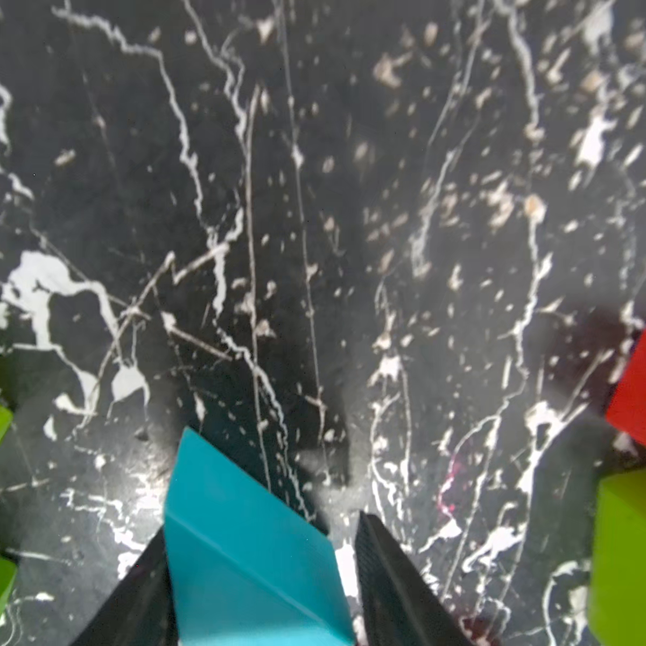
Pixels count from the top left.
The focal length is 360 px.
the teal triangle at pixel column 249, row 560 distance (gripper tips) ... 21 millimetres.
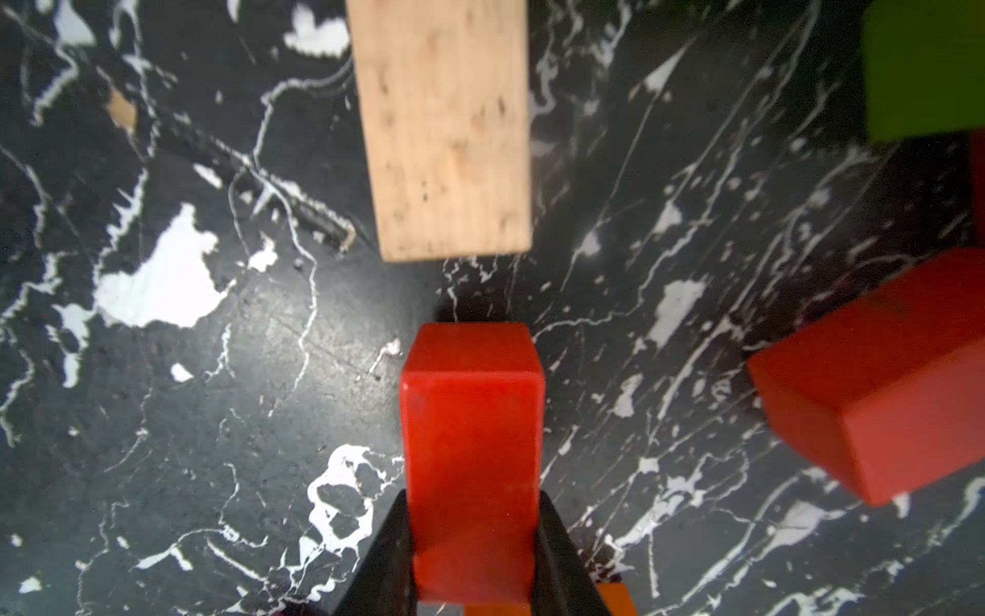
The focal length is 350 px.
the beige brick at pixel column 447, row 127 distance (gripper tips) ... 88 millimetres.
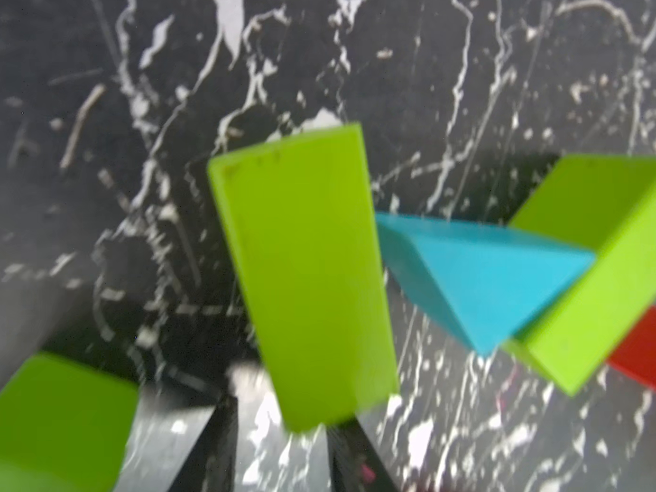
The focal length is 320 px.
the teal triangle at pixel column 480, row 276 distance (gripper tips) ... 65 millimetres.
